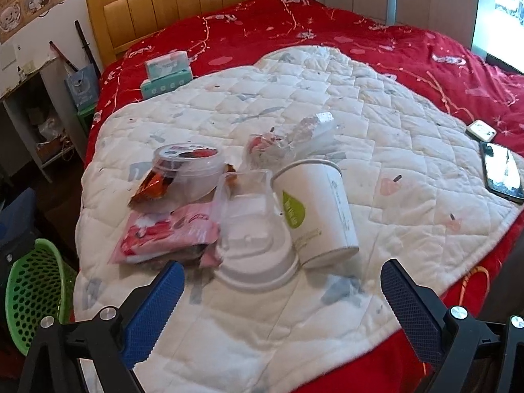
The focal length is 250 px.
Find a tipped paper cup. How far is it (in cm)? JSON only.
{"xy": [317, 213], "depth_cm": 19.8}
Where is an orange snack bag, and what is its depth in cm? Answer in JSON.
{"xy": [152, 187], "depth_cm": 24.9}
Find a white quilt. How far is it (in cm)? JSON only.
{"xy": [381, 144], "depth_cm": 35.4}
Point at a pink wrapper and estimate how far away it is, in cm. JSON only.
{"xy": [168, 235], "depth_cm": 22.5}
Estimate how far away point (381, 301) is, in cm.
19.9
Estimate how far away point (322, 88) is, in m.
0.53
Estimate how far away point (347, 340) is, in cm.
16.8
